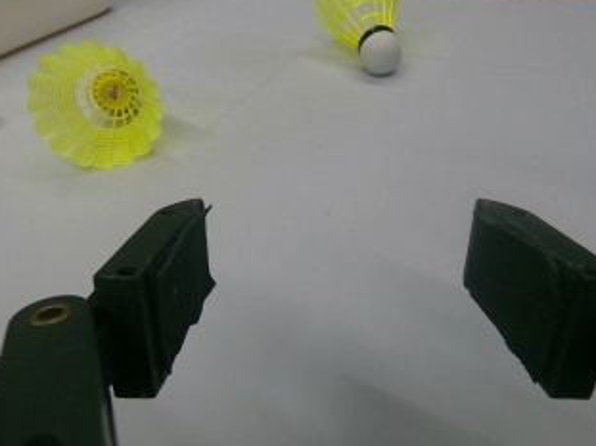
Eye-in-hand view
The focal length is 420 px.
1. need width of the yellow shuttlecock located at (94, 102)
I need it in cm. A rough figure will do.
6 cm
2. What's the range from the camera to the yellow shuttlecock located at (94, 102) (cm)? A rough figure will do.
25 cm
